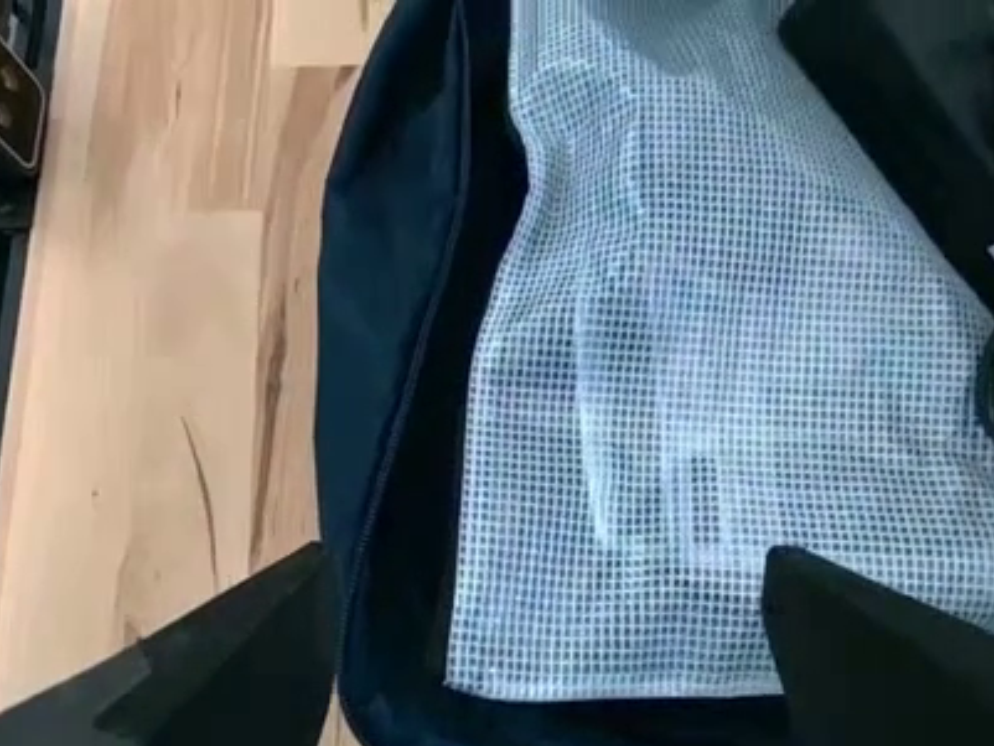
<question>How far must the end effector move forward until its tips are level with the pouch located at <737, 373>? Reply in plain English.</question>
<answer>In the gripper's forward direction, the gap from the tips to the pouch located at <737, 373> measures 0.137 meters.</answer>
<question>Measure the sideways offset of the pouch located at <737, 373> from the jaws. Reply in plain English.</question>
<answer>Seen from the wrist camera, the pouch located at <737, 373> is offset from the fingertips by 0.064 meters to the right.</answer>
